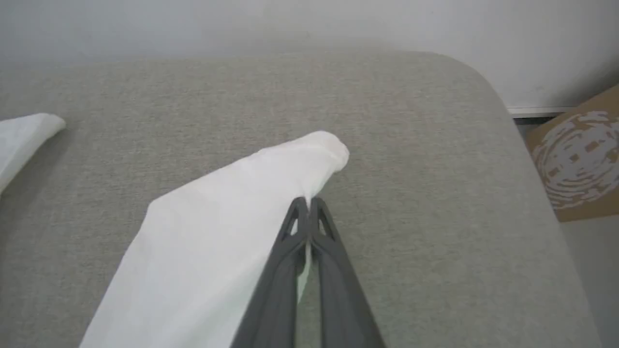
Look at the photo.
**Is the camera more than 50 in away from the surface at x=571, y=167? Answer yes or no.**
No

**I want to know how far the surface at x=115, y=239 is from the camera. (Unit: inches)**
It's roughly 5.7 in from the lens.

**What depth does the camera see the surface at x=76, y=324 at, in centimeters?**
12.3 cm or so.

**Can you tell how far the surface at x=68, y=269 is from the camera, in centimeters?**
I'd say 13.4 cm.

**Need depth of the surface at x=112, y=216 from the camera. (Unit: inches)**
Approximately 5.9 in.

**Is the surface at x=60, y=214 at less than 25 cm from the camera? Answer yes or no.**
Yes

